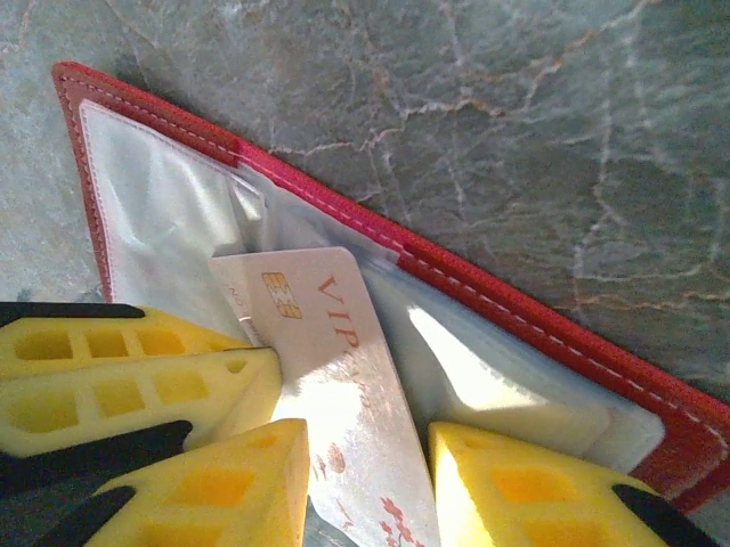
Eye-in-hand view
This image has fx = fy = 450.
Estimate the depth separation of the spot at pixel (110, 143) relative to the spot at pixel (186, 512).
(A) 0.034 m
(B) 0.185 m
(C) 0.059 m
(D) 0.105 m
(C)
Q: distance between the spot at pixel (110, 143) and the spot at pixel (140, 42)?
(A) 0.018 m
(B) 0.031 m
(B)
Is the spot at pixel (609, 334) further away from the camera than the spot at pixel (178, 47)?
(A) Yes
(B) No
(B)
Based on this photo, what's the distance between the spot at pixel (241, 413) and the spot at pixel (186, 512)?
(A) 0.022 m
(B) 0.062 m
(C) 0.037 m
(C)
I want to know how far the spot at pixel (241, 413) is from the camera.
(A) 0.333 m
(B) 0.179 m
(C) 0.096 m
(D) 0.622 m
(C)
